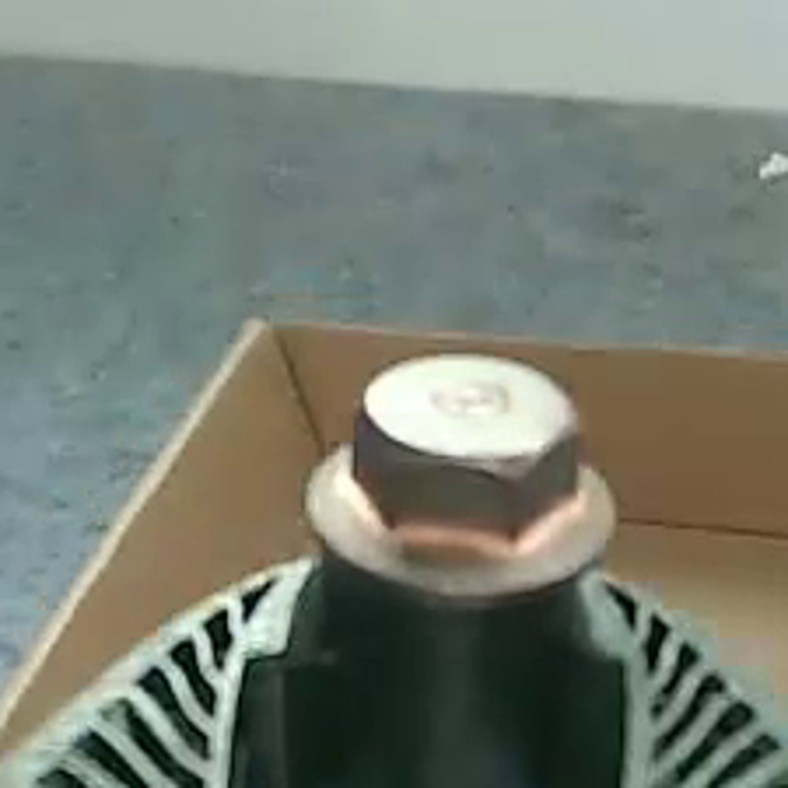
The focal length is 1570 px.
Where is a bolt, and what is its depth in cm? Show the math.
Location: (467, 439)
Edges: (351, 450), (579, 450)
Size in the image = 579 − 351 = 228 px
True size ≈ 1.5 cm
Distance = focal length × true size ÷ size in the image = 1570 × 1.5 ÷ 228 = 10.3 cm
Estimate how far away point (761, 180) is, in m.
0.450
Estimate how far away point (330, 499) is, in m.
0.110
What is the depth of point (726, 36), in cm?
47.1
